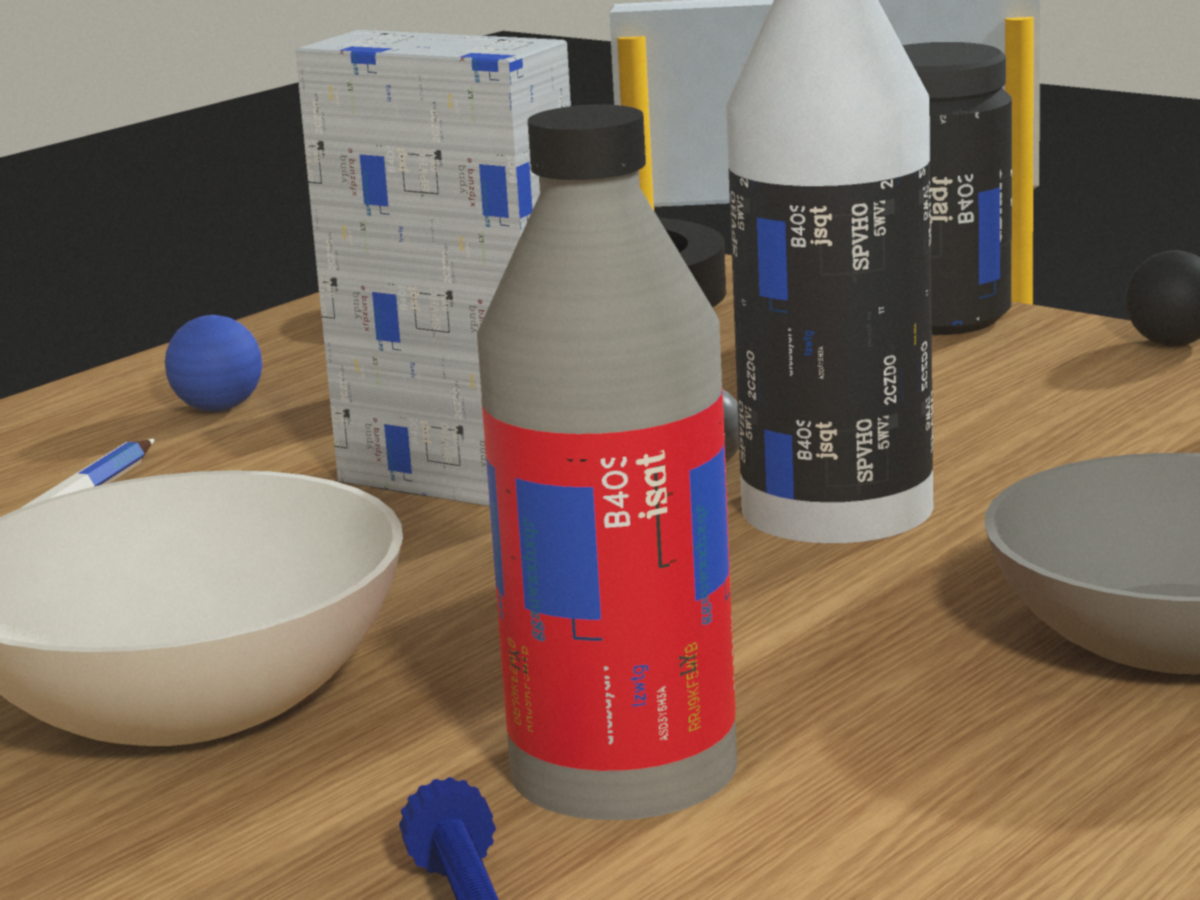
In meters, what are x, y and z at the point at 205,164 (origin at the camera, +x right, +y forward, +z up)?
(-0.926, 5.712, 0.670)

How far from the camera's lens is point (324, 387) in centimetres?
103.1

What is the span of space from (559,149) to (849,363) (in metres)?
0.224

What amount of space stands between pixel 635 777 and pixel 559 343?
0.402 ft

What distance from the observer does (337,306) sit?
2.928 feet

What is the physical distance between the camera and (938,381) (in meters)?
0.993

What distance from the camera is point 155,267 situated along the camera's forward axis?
4855 mm

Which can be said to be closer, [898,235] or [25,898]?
[25,898]

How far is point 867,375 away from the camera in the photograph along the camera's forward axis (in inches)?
32.14

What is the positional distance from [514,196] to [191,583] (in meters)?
0.173

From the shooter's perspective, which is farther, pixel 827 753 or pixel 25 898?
pixel 827 753

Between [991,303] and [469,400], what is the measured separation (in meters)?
0.279

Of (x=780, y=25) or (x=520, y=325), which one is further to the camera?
(x=780, y=25)

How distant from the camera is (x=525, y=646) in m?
0.653

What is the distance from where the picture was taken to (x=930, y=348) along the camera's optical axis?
838mm

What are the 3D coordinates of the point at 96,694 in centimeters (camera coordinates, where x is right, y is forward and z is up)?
(-14.0, 67.5, -6.8)

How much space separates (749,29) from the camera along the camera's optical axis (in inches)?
94.17
